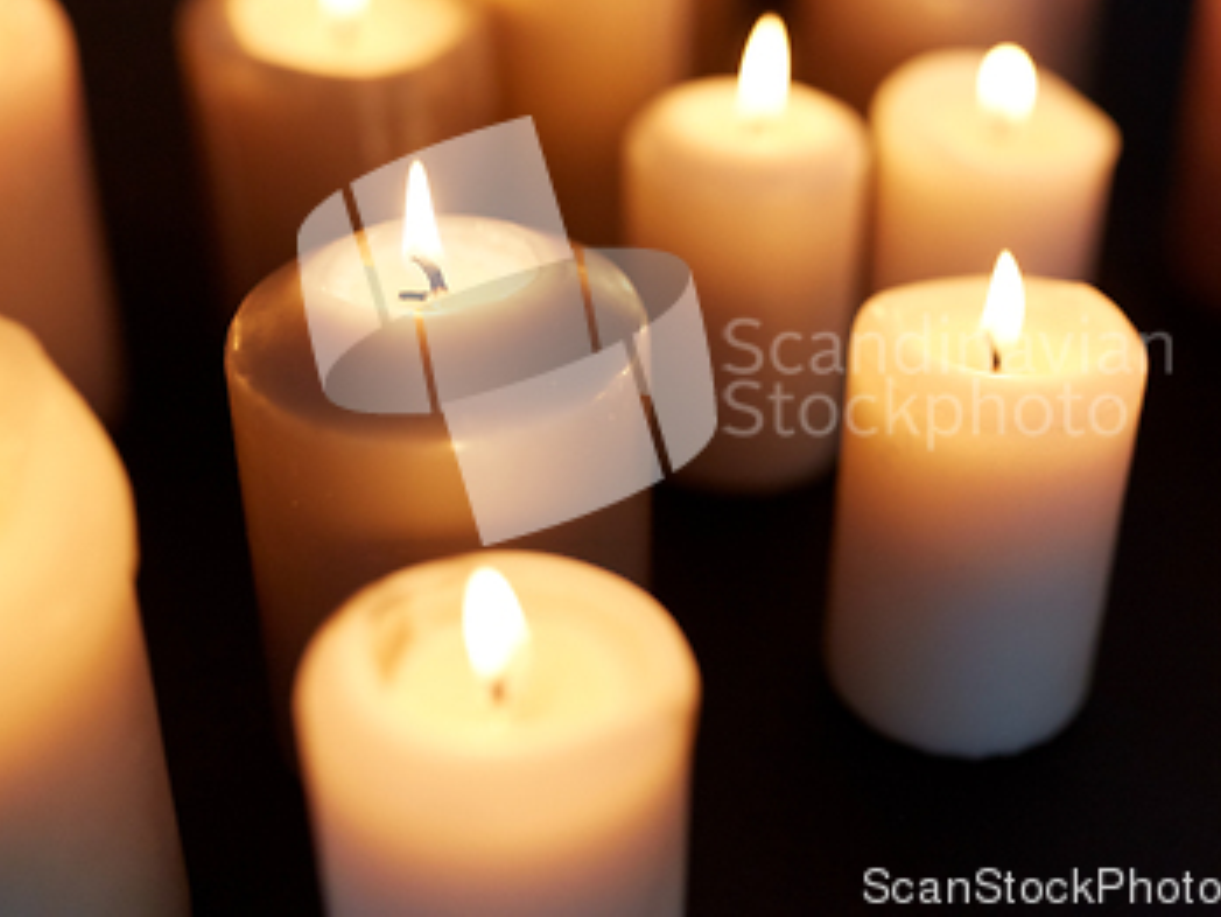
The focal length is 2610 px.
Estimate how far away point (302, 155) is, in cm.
51.5
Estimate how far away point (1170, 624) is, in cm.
51.0
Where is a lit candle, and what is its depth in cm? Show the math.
Location: (390, 414)
Edge pixels: (257, 596), (565, 246)
Size in pixels = √((565 - 257)² + (596 - 246)²) = 466 px
Actual size ≈ 7.8 cm
Distance from the camera = focal length × actual size / size in pixels = 2610 × 7.8 / 466 = 43.7 cm
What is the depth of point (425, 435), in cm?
42.4
